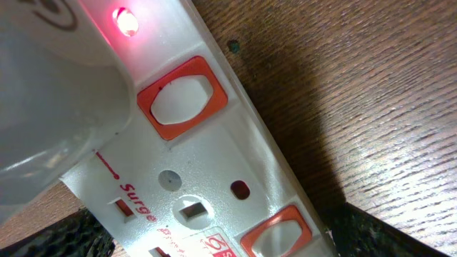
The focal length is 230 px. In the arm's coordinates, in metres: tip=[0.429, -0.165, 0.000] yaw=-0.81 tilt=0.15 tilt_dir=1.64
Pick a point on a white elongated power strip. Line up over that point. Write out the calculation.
White elongated power strip: pixel (188, 188)
Spot straight below the gripper: (225, 212)
Offset right in the picture ≈ -0.010 m
Offset up in the picture ≈ 0.025 m
Picture right, in the arm's axes = (cos(yaw), sin(yaw)) = (cos(-0.81), sin(-0.81)) = (0.689, -0.724)
Picture up, in the arm's axes = (-sin(yaw), cos(yaw)) = (0.724, 0.689)
Move = offset right · picture right + offset up · picture up = -0.010 · (0.689, -0.724) + 0.025 · (0.724, 0.689) = (0.011, 0.024) m
Target = tip + move = (0.429, -0.165) + (0.011, 0.024) = (0.440, -0.141) m
Distance to move = √(0.011² + 0.024²) = 0.026 m
Lined up to begin with (within 0.02 m)? 0.026 ≥ 0.02, so no
